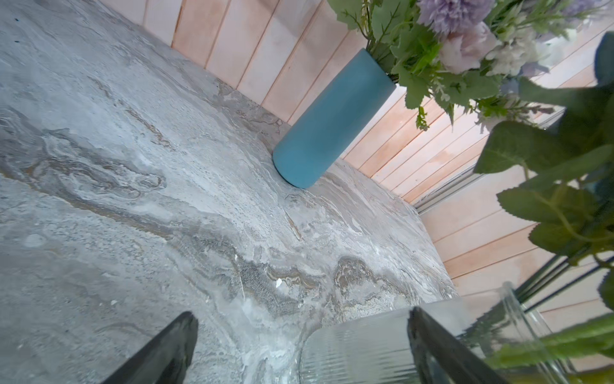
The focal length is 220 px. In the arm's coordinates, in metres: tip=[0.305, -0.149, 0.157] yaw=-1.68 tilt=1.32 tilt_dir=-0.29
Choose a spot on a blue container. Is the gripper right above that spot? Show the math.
Blue container: pixel (335, 117)
Where the gripper would land: (193, 375)
Error right in the image ≈ 0.068 m
Error up in the image ≈ 0.272 m
Image right, in the arm's axes = (cos(yaw), sin(yaw)) = (cos(-1.68), sin(-1.68)) = (-0.109, -0.994)
Image up, in the arm's axes = (-sin(yaw), cos(yaw)) = (0.994, -0.109)
Move = error right * image right + error up * image up = 0.068 * (-0.109, -0.994) + 0.272 * (0.994, -0.109) = (0.263, -0.097) m
Goal = tip + move = (0.305, -0.149) + (0.263, -0.097) = (0.568, -0.246) m
Distance to move = sqrt(0.263^2 + (-0.097)^2) = 0.280 m
Lined up (within 0.02 m)? 0.280 >= 0.02, so no
